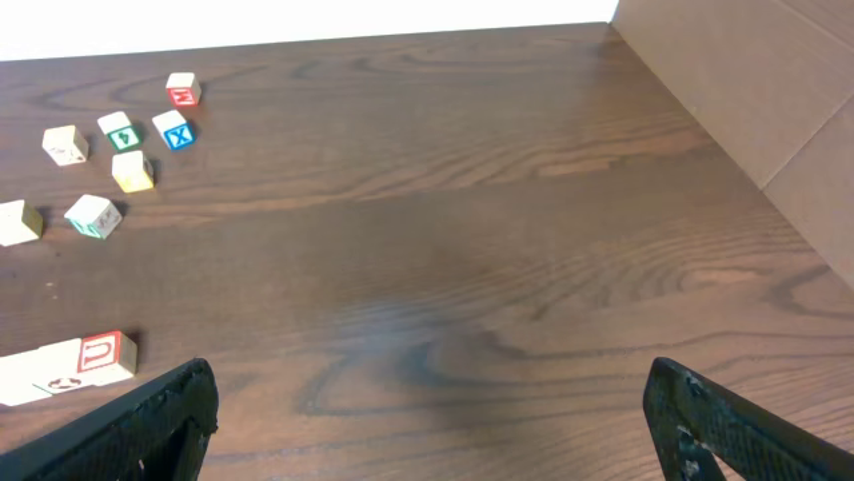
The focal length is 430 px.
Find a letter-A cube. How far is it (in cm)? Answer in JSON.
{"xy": [94, 215], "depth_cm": 42.2}
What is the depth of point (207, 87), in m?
0.598
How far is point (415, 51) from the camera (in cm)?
68.0
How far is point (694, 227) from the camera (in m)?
0.497
